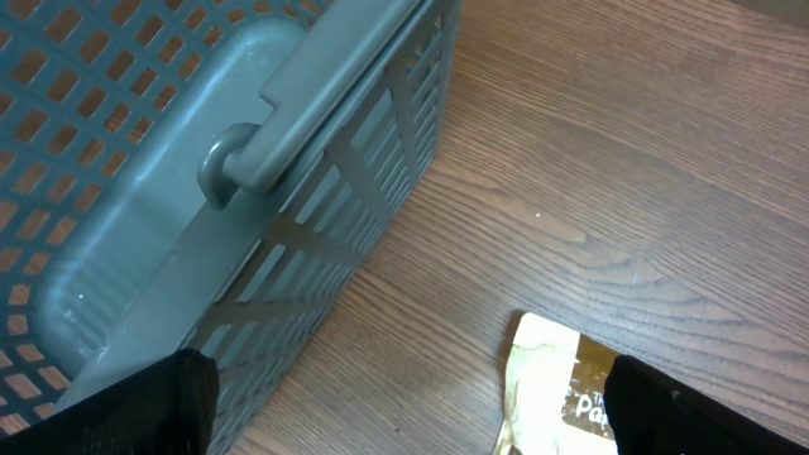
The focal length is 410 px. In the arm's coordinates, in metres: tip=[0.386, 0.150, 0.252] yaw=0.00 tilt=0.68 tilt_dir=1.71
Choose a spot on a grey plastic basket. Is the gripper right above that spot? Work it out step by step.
Grey plastic basket: at (237, 207)
Spot straight below the gripper: (438, 334)
Gap right in the image ≈ -0.039 m
Gap up in the image ≈ 0.038 m
Image right, in the arm's axes = (cos(yaw), sin(yaw)) = (cos(0.00), sin(0.00)) = (1.000, 0.000)
Image up, in the arm's axes = (-sin(yaw), cos(yaw)) = (0.000, 1.000)
Move = gap right × image right + gap up × image up = -0.039 × (1.000, 0.000) + 0.038 × (0.000, 1.000) = (-0.039, 0.038) m
Target = tip + move = (0.386, 0.150) + (-0.039, 0.038) = (0.347, 0.188) m
Length of the move = √((-0.039)² + 0.038²) = 0.054 m
Lined up (within 0.02 m)? 0.054 ≥ 0.02, so no
